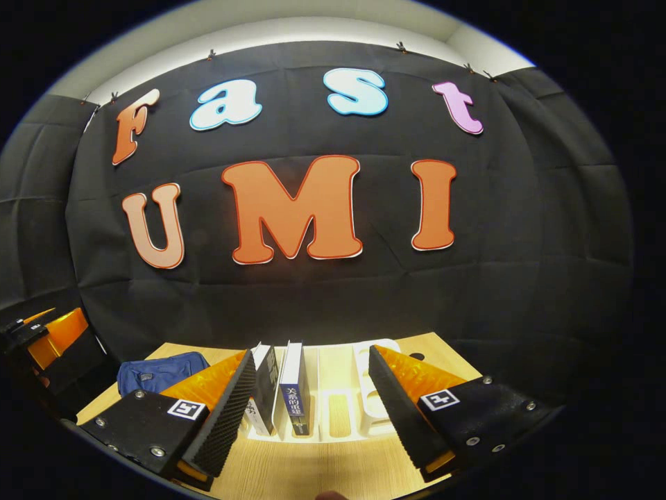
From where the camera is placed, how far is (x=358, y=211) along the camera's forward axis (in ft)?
1.870

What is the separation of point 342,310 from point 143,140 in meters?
0.891

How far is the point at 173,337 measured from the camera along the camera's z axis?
2.037 ft

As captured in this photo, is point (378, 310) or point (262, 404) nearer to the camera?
point (262, 404)

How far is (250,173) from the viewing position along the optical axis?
0.498 metres

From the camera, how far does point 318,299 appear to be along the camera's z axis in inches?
25.39

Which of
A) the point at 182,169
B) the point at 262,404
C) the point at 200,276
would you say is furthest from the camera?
the point at 200,276

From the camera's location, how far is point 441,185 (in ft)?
1.874

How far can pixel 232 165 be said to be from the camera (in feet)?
1.599

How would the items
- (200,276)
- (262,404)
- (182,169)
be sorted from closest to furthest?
(262,404)
(182,169)
(200,276)

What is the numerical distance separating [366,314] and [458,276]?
1.158 ft

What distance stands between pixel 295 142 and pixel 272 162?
0.086 metres

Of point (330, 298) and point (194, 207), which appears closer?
point (194, 207)

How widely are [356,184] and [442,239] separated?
1.075ft

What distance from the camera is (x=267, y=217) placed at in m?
0.541

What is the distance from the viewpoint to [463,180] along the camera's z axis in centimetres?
57.8

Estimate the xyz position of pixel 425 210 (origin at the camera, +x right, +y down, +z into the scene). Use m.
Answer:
(0.267, -0.126, 0.590)

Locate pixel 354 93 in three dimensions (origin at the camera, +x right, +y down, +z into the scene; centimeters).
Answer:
(8.0, -49.6, 47.7)

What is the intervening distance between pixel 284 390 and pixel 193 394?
10.16 inches

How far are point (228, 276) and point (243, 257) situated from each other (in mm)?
85

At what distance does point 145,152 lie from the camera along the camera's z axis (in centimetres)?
43.1

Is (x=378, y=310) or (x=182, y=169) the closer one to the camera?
(x=182, y=169)

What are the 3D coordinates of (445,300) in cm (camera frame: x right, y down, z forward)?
(40.4, 19.5, 70.4)
